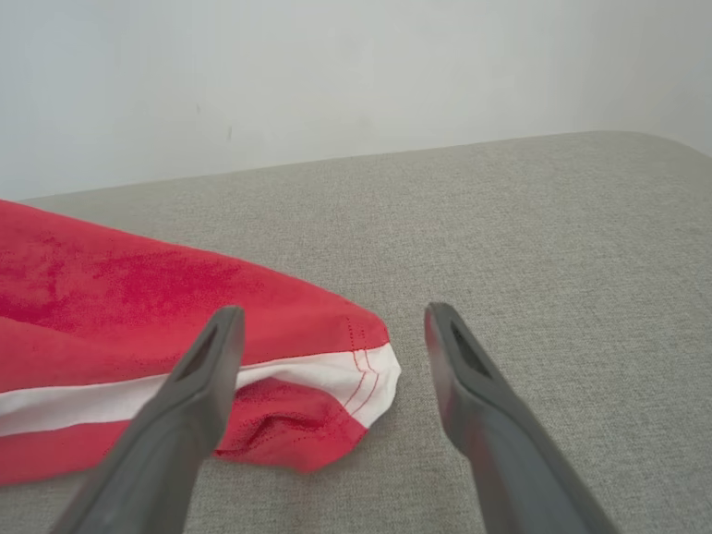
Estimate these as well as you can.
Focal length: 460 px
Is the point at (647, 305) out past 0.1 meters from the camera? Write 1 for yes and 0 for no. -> 1
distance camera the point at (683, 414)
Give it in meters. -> Approximately 0.179 meters.
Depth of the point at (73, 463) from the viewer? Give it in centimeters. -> 18.6 centimeters or so.
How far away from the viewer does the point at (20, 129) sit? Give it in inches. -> About 23.8 inches.
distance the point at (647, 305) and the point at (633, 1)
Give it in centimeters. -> ~50.3 centimeters
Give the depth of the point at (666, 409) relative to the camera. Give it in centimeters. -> I'd say 18.1 centimeters.
